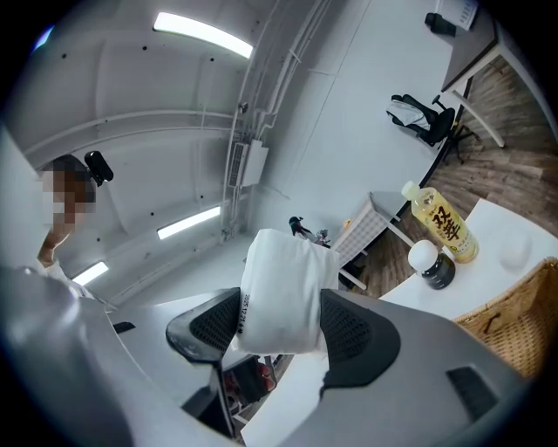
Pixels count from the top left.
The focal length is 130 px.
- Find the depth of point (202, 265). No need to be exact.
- Depth: 2.8 meters.
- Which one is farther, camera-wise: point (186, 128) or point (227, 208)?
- I'd go with point (227, 208).
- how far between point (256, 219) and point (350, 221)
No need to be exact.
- It comes to 2.5 meters.
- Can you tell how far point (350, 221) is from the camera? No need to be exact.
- Close to 1.8 meters.
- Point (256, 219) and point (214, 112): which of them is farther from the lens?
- That's point (256, 219).
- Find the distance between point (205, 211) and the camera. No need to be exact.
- I'd estimate 2.1 meters.
